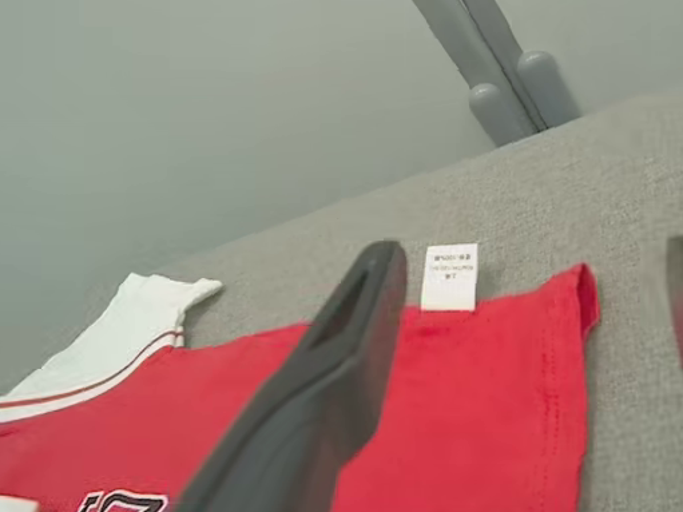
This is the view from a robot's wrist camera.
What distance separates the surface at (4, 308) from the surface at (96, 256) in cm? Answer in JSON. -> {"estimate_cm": 22.8}
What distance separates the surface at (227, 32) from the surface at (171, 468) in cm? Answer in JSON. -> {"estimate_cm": 46.4}
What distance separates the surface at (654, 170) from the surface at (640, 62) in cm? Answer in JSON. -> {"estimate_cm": 39.1}
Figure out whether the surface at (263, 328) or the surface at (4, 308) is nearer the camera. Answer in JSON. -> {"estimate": "surface at (263, 328)"}
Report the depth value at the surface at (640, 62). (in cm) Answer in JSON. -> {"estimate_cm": 61.3}
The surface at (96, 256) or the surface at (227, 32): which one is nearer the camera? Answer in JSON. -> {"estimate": "surface at (227, 32)"}
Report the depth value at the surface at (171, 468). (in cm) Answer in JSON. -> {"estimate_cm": 35.2}
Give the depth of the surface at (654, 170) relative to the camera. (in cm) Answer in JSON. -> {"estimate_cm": 28.8}
